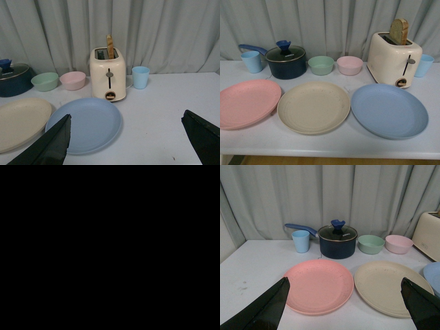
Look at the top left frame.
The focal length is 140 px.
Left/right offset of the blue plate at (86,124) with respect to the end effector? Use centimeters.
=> 8.5 cm left
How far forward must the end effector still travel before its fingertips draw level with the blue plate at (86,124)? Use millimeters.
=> About 239 mm
